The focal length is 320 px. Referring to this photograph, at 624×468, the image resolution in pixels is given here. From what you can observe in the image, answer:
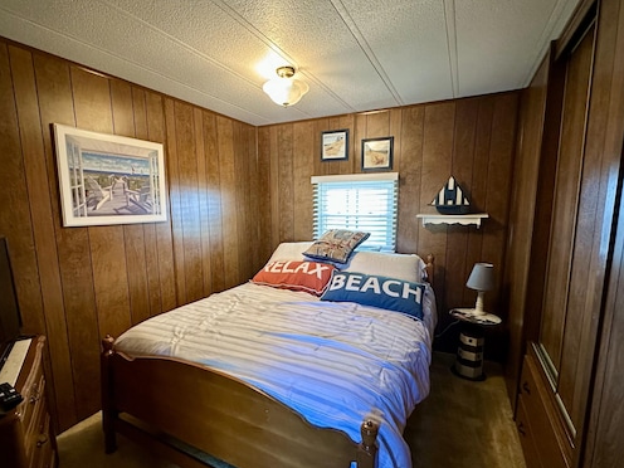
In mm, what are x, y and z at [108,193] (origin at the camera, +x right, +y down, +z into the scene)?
(-1445, -284, 2179)

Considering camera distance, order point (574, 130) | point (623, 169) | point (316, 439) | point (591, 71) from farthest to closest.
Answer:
1. point (574, 130)
2. point (591, 71)
3. point (316, 439)
4. point (623, 169)

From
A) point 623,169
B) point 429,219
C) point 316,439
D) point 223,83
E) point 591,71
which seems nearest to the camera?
point 623,169

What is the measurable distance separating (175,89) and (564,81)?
2.58m

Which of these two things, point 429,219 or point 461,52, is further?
point 429,219

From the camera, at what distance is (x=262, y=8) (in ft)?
5.16

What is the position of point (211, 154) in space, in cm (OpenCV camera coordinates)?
(-100, -78, 313)

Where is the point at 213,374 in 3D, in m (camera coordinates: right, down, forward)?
(-0.45, 0.64, 1.38)

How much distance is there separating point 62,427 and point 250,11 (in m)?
2.72

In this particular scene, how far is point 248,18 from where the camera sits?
1.65 meters

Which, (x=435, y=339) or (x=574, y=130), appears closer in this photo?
(x=574, y=130)

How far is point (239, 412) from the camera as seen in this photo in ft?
4.38

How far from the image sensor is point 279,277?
294 centimetres

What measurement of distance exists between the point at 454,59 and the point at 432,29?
1.58ft

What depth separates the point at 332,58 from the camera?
2.13 metres

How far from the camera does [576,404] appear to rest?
1.22 m

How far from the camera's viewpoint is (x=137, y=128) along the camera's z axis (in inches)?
93.8

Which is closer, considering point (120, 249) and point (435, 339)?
point (120, 249)

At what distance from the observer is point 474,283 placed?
8.70 ft

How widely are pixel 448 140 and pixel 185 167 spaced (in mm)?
2383

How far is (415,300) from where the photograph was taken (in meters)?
2.33

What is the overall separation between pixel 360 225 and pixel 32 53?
2824 millimetres

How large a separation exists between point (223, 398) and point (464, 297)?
8.11 feet
